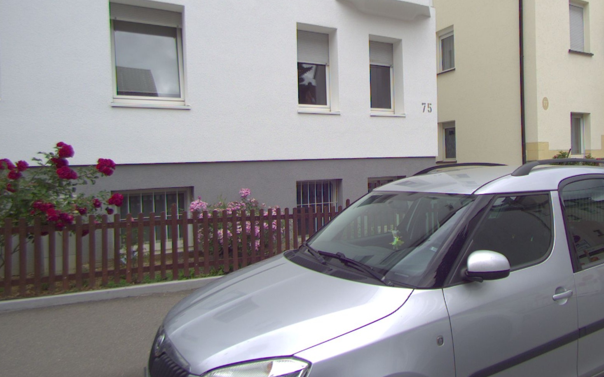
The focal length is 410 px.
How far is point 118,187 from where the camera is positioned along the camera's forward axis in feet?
21.1

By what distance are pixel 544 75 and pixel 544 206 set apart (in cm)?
1137

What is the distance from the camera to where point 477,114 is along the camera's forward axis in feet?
43.5

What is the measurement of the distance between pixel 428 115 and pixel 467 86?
5936 millimetres

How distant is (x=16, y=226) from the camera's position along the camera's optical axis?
14.5ft

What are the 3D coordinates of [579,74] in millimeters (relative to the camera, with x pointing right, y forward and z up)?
(9006, 12217, 3551)

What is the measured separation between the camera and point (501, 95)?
1231cm

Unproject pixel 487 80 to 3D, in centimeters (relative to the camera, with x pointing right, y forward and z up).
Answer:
(615, 1281, 345)

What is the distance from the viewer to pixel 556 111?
463 inches

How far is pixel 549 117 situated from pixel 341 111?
305 inches

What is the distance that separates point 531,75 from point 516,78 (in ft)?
1.58

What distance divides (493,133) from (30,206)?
12360mm

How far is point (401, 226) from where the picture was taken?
3.52m

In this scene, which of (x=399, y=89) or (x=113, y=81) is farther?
(x=399, y=89)

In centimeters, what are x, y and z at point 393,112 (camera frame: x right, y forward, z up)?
(194, 837, 153)

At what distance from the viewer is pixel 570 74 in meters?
12.0

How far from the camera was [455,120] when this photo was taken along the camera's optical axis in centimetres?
1418

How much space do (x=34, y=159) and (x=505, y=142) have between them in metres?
12.1

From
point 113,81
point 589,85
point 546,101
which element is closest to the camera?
point 113,81

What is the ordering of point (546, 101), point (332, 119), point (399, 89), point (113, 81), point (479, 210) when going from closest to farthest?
point (479, 210)
point (113, 81)
point (332, 119)
point (399, 89)
point (546, 101)

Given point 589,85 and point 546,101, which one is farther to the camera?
point 589,85

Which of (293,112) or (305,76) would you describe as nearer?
(293,112)

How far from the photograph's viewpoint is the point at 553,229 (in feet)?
7.90
